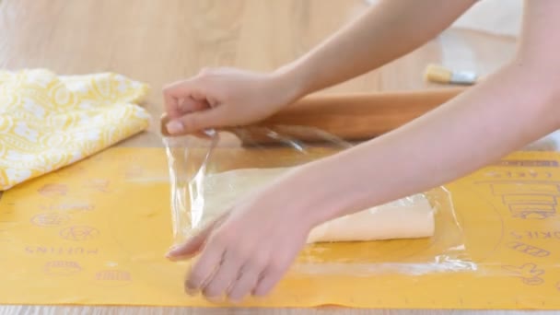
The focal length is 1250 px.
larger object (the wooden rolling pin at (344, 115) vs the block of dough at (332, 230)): The wooden rolling pin
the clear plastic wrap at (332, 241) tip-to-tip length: 0.4 metres
